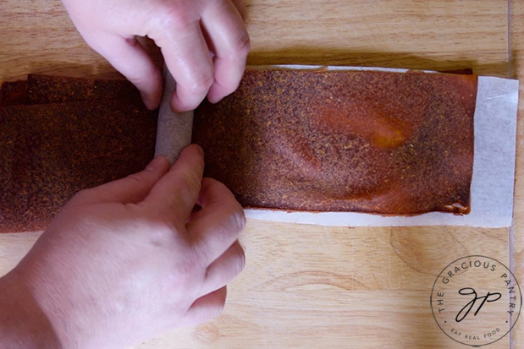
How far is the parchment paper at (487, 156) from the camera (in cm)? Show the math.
Endpoints: (156, 140), (516, 151)
Physical size ≈ 18.0 cm
Apparent size = √((516 − 156)² + (151 − 140)²) = 360 px
Focal length ≈ 1050 px
Depth = focal length × physical size ÷ apparent size = 1050 × 18.0 ÷ 360 = 52.5 cm
